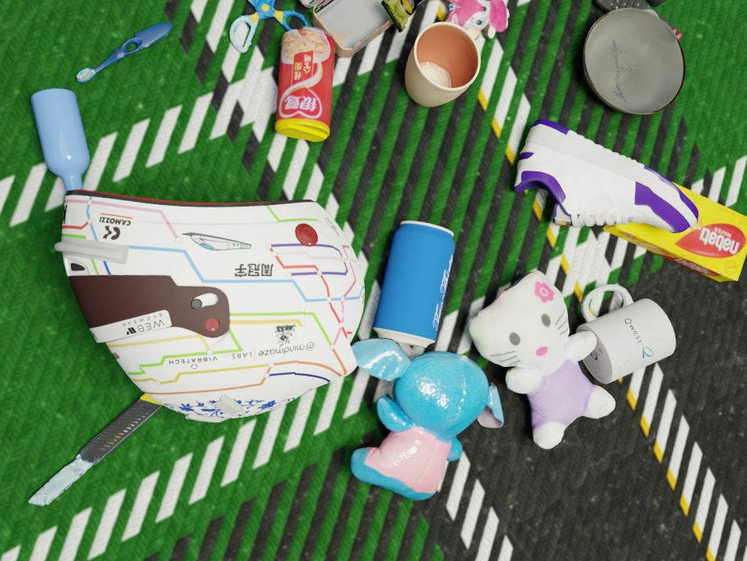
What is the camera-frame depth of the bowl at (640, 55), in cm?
98.6
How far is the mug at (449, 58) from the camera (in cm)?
90.4
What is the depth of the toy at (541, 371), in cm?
91.5
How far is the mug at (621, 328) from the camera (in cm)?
94.6
